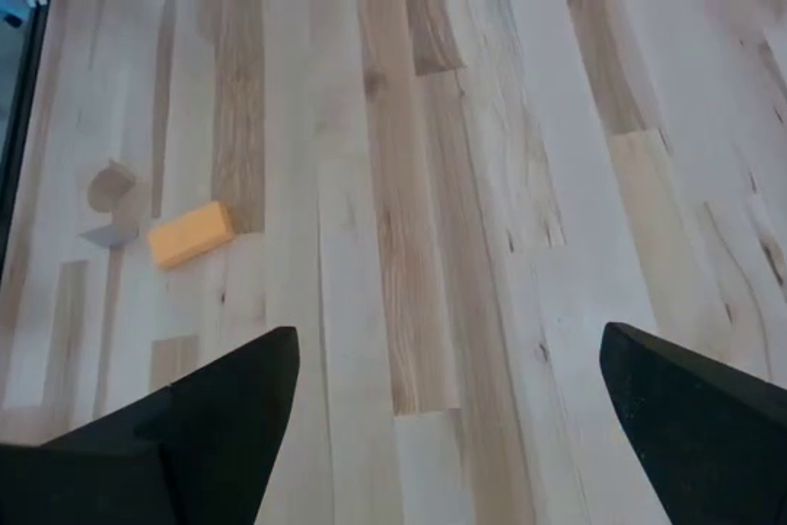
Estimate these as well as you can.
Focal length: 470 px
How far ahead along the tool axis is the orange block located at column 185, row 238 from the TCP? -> 0.245 meters.
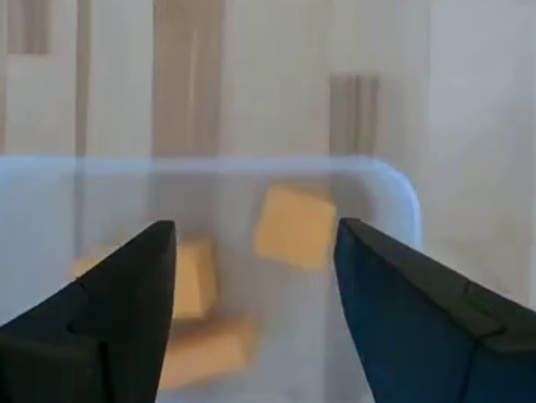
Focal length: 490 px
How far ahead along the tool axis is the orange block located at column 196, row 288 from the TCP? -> 0.085 meters.
